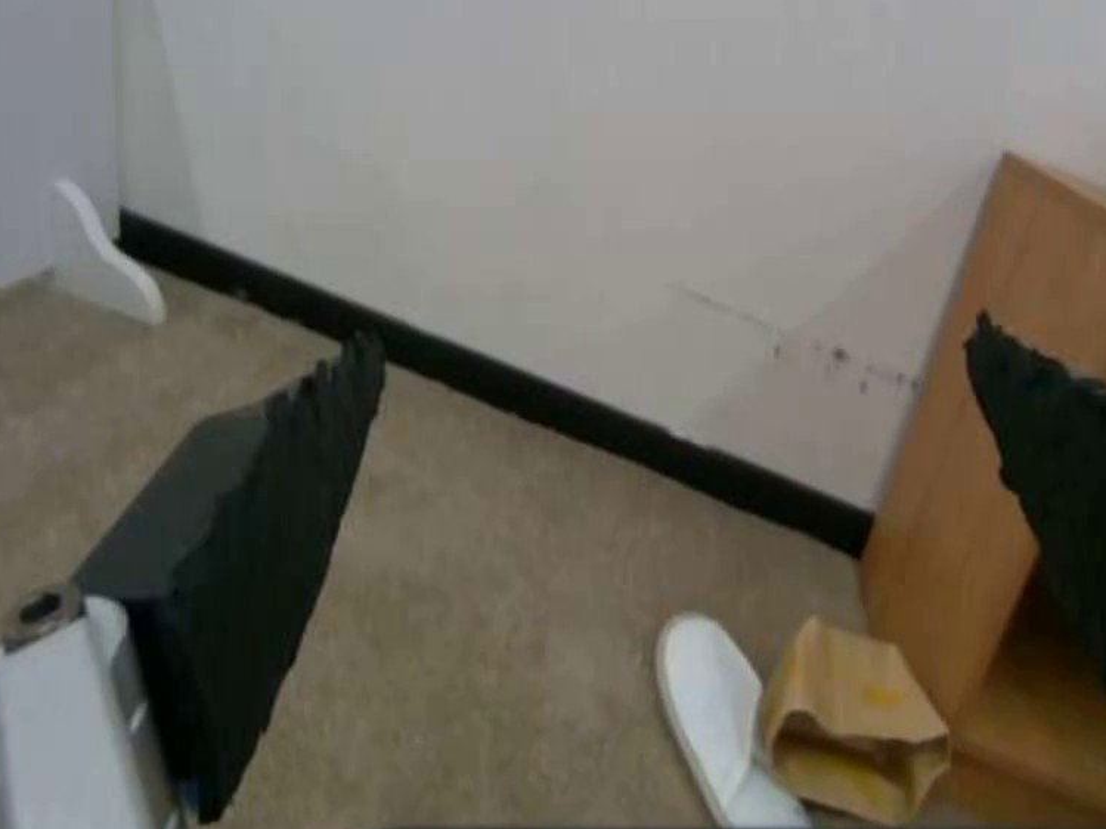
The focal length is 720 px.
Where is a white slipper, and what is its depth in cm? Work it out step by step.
Location: (708, 680)
Endpoints: (680, 743), (755, 717)
Span in pixels = √((755 − 680)² + (743 − 717)²) = 79 px
Actual span ≈ 7.4 cm
Depth = focal length × actual span / span in pixels = 720 × 7.4 / 79 = 67.4 cm
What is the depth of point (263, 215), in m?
0.964
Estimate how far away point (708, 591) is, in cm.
83.6
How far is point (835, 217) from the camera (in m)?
0.861
